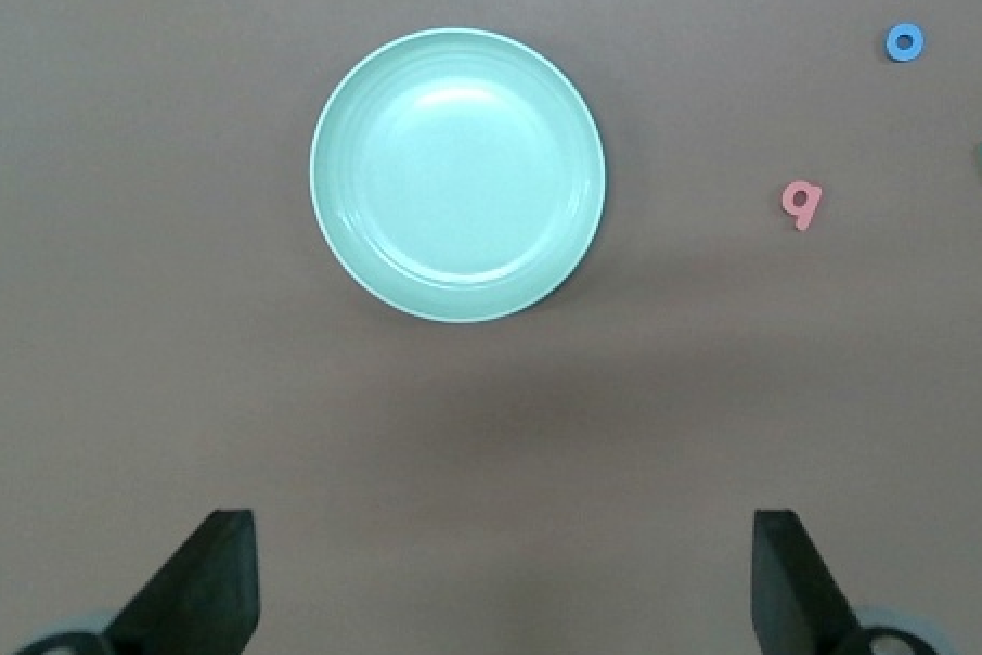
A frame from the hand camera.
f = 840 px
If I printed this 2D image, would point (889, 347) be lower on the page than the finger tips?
No
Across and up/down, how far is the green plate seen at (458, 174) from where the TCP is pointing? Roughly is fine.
6 cm to the left; 5 cm up
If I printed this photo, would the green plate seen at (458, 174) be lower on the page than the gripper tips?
No
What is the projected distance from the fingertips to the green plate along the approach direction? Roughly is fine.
Approximately 42 cm
